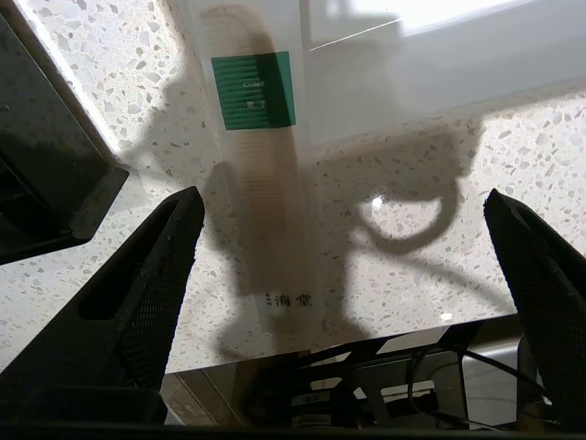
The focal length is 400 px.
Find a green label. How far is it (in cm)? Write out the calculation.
Position in the image: (251, 75)
Endpoints: (218, 95), (292, 88)
Size in pixels = √((292 - 218)² + (95 - 88)²) = 74 px
Actual size ≈ 2.9 cm
Distance = focal length × actual size / size in pixels = 400 × 2.9 / 74 = 15.7 cm
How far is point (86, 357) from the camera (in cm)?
6.9
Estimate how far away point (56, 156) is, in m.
0.137
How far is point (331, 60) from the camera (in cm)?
15.0
